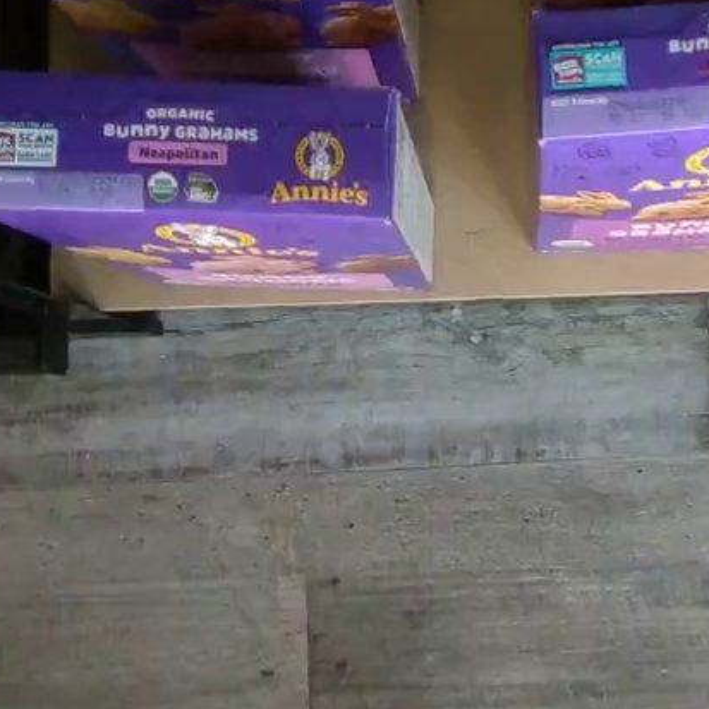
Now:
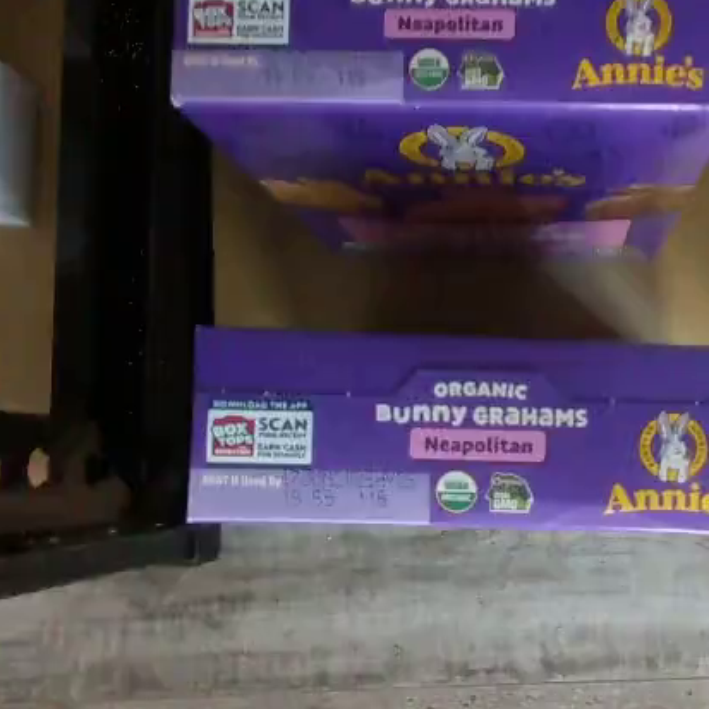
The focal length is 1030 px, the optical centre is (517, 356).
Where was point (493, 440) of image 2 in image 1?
[188, 146]
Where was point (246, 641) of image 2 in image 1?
[90, 442]
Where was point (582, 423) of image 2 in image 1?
[252, 135]
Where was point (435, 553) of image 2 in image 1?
[254, 369]
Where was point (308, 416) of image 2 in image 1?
[53, 129]
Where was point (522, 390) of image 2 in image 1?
[209, 112]
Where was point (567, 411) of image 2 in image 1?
[242, 126]
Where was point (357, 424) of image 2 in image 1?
[89, 135]
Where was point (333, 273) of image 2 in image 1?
hidden
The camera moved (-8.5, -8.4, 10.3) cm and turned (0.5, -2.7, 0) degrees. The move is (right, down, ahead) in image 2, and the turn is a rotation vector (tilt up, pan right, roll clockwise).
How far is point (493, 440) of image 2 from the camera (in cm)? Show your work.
Same point in image 1: (188, 146)
Lens distortion: small
Corrected for the turn = (188, 146) rotated by (-0.5, 2.7, 0) degrees = (241, 158)
Shift in y = 158 - 440 = -282 px
Pixels from centre = 158 - 356 = -198 px
Depth = (focal length * move down - pixels from centre * move ahead) / shift = (1030 * (-8.4) - (-198) * 10.3) / (-282) = (-8652 - (-2039.4)) / (-282) = -6612.6 / (-282) = 23.4 cm
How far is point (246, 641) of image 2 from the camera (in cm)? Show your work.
Same point in image 1: (90, 442)
Lens distortion: small
Corrected for the turn = (90, 442) rotated by (-0.5, 2.7, 0) degrees = (146, 449)
Shift in y = 449 - 641 = -192 px
Pixels from centre = 449 - 356 = 93 px
Depth = (focal length * move down - pixels from centre * move ahead) / shift = (1030 * (-8.4) - 93 * 10.3) / (-192) = (-8652 - 957.9) / (-192) = -9609.9 / (-192) = 50.1 cm
